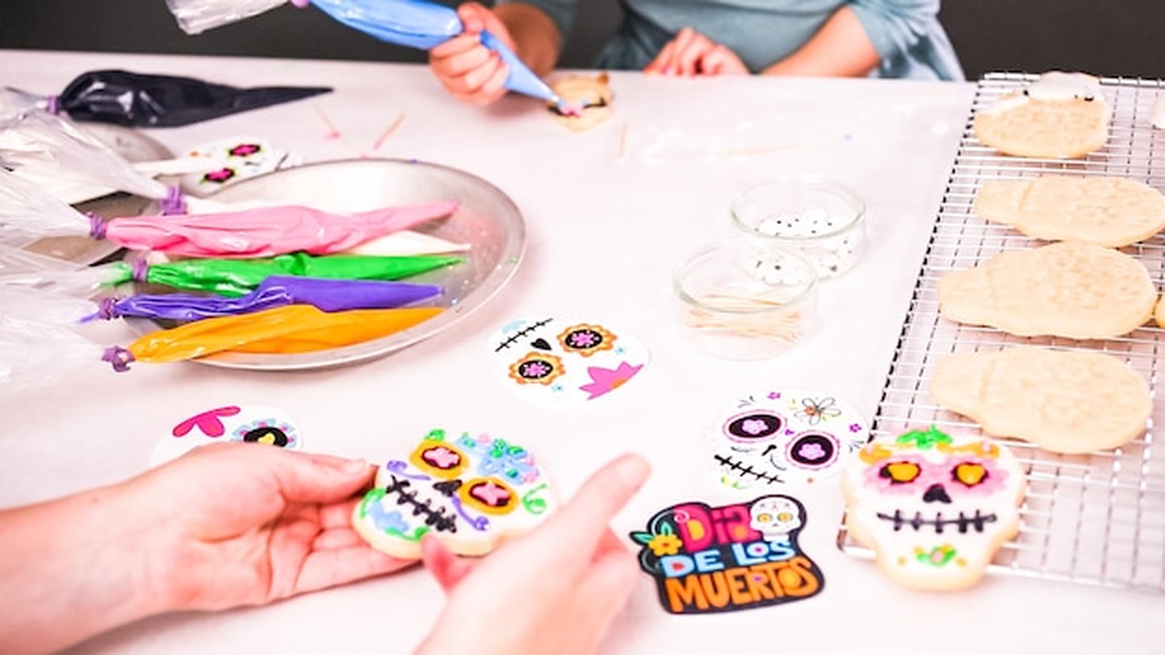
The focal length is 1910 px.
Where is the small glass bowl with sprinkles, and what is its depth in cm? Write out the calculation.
Position in the image: (745, 298)
Edges: (676, 300), (816, 296)
Apparent span = √((816 − 676)² + (300 − 296)²) = 140 px
True span ≈ 8.4 cm
Distance = focal length × true span / apparent span = 1910 × 8.4 / 140 = 114.6 cm
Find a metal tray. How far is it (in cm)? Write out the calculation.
Position in the image: (374, 192)
Edges: (140, 289), (523, 222)
Apparent span = √((523 − 140)² + (289 − 222)²) = 389 px
True span ≈ 26.2 cm
Distance = focal length × true span / apparent span = 1910 × 26.2 / 389 = 128.6 cm
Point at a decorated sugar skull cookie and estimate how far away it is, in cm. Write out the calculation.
Position in the image: (455, 495)
Edges: (352, 514), (548, 479)
Apparent span = √((548 − 352)² + (514 − 479)²) = 199 px
True span ≈ 10.5 cm
Distance = focal length × true span / apparent span = 1910 × 10.5 / 199 = 100.8 cm
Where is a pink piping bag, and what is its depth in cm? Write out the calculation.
Position in the image: (263, 231)
Edges: (92, 235), (456, 209)
Apparent span = √((456 − 92)² + (235 − 209)²) = 365 px
True span ≈ 23.4 cm
Distance = focal length × true span / apparent span = 1910 × 23.4 / 365 = 122.4 cm
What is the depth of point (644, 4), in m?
1.63
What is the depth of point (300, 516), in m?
1.01
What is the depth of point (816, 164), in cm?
131.1
